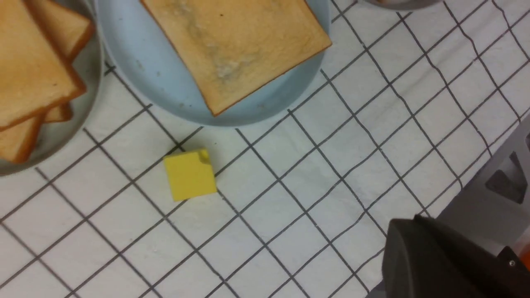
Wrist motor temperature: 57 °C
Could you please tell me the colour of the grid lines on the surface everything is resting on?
The grid lines are dark grey or black.
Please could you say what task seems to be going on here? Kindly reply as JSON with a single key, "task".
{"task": "handling or arranging food on a table"}
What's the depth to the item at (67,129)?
29.9 centimeters
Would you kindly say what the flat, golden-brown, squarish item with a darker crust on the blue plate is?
A slice of toasted bread
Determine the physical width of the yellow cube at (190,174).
3.5 centimeters
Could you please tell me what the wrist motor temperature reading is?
The wrist motor temperature reads 57 °C.
